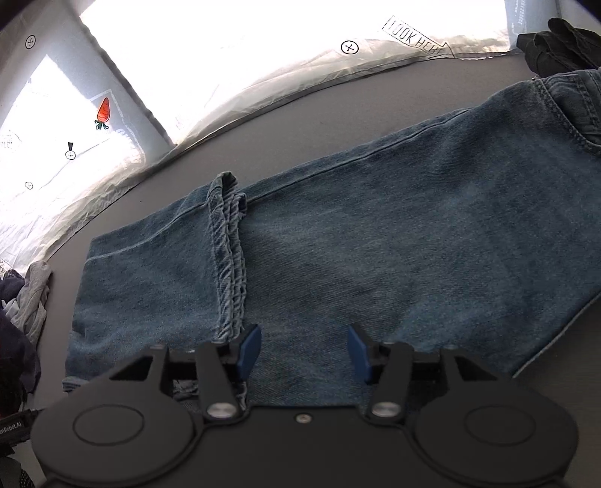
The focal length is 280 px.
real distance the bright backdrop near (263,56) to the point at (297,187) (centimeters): 29
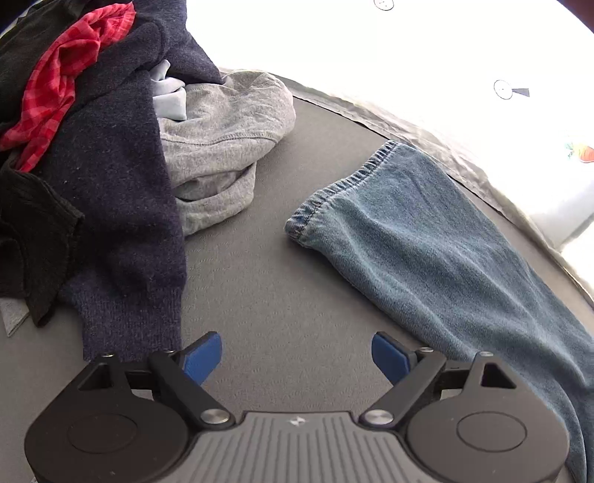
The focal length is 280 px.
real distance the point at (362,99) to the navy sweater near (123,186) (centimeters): 35
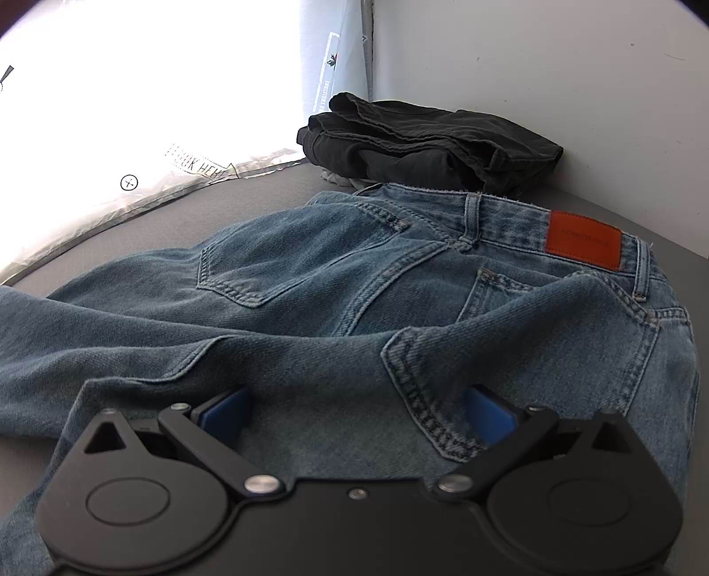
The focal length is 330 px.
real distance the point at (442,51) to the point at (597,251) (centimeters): 51
